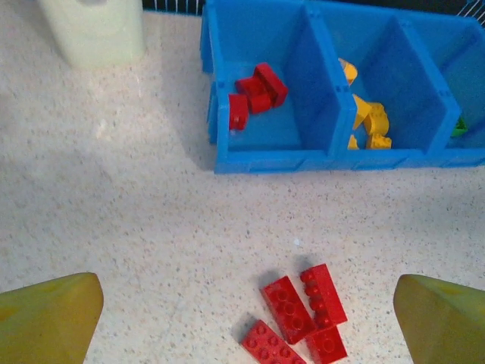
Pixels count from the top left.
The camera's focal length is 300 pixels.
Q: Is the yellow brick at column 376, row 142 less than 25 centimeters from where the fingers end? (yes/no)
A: no
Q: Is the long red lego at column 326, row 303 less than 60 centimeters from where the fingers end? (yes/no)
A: yes
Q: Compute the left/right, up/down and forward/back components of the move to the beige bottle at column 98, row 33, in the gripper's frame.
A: 20.0 centimeters left; 7.1 centimeters up; 36.7 centimeters forward
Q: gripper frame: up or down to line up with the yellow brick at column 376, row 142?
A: down
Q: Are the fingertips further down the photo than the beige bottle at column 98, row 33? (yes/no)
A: yes
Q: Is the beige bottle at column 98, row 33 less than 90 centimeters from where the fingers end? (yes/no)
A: yes
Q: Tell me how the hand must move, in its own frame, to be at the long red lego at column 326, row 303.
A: 8.7 centimeters right; 19.0 centimeters down; 15.8 centimeters forward
